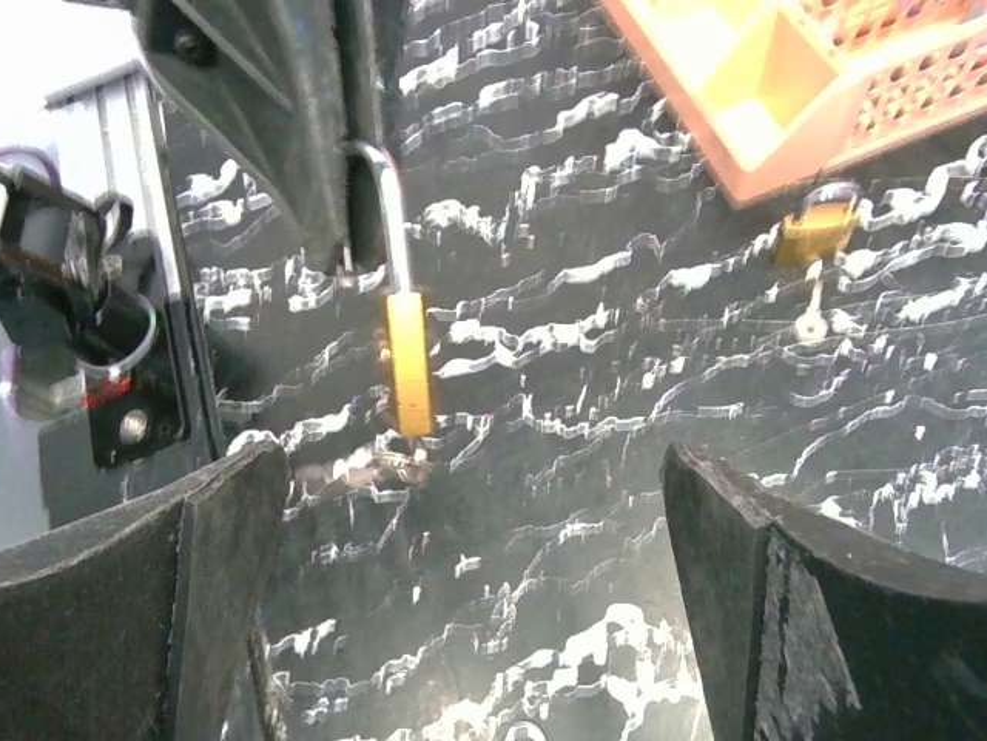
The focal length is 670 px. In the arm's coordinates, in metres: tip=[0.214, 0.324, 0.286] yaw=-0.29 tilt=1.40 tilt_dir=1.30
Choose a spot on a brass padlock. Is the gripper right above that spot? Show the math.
Brass padlock: pixel (816, 232)
Where the gripper would land: (557, 641)
Gap right in the image: about 0.180 m
Gap up in the image: about 0.228 m
Image right, in the arm's axes = (cos(yaw), sin(yaw)) = (cos(-0.29), sin(-0.29)) = (0.958, -0.286)
Image up, in the arm's axes = (-sin(yaw), cos(yaw)) = (0.286, 0.958)
Move = gap right * image right + gap up * image up = 0.180 * (0.958, -0.286) + 0.228 * (0.286, 0.958) = (0.238, 0.167) m
New position = tip + move = (0.214, 0.324) + (0.238, 0.167) = (0.452, 0.491) m
Length of the move = sqrt(0.238^2 + 0.167^2) = 0.291 m
Lined up (within 0.02 m)? 0.291 >= 0.02, so no
